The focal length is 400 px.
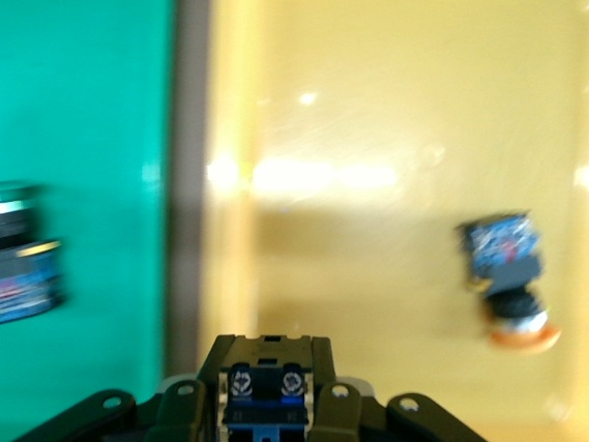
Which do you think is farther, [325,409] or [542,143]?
[542,143]

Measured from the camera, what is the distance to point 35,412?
25.6 cm

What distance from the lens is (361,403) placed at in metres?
0.121

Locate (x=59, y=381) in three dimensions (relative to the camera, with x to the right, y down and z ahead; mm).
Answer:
(-149, 102, 255)

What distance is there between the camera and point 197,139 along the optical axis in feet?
0.813

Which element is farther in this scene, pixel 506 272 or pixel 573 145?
pixel 573 145

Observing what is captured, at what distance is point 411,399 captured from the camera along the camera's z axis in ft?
0.359

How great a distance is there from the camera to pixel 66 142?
9.72 inches

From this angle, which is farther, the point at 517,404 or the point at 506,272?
the point at 517,404

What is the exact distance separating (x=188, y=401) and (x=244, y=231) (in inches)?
5.53

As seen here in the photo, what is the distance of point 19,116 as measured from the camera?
0.246m

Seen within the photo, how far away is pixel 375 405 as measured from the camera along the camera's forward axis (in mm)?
120

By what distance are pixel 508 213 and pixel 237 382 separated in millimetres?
214

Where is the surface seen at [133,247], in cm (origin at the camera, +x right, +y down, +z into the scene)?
(-10.0, 1.7, 25.1)

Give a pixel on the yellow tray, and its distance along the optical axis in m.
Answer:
[381,100], 0.250 m

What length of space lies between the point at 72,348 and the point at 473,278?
257 millimetres

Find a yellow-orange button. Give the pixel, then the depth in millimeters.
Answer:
(527,336), 231 millimeters

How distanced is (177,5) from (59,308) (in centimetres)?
20.2

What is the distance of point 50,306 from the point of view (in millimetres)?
234
